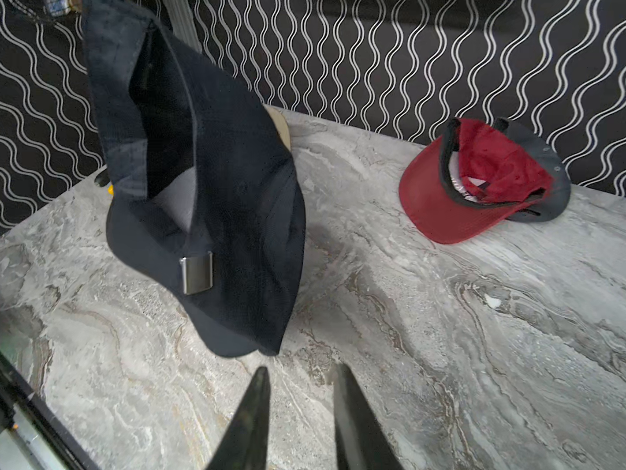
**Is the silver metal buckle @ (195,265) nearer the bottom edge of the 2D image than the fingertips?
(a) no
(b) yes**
a

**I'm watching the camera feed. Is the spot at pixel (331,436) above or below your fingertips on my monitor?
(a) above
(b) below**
b

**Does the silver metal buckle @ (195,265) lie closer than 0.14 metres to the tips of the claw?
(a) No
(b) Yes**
b

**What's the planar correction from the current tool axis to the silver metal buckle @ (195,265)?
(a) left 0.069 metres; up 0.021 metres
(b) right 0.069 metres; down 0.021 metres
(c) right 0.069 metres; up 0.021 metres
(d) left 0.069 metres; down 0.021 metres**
d

